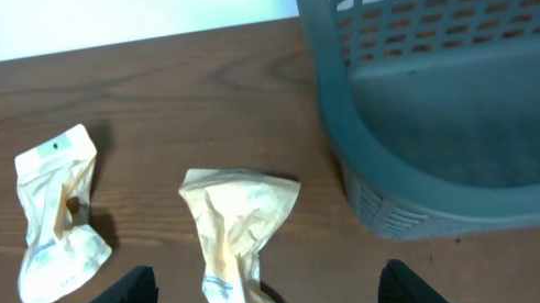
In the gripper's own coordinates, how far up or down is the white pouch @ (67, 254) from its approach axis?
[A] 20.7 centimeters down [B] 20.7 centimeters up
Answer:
A
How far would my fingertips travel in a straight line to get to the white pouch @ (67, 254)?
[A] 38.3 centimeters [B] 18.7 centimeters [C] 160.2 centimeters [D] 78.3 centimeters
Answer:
A
